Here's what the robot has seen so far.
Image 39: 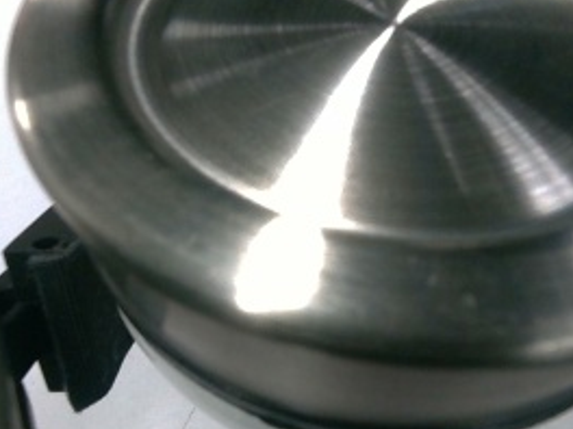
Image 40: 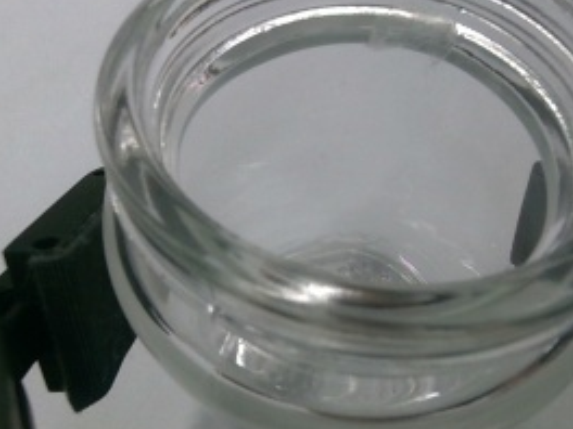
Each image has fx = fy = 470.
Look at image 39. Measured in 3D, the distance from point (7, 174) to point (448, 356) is 29 cm.
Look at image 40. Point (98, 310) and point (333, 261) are 9 cm apart.
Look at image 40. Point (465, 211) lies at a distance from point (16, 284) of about 14 cm.
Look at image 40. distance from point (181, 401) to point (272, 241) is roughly 6 cm
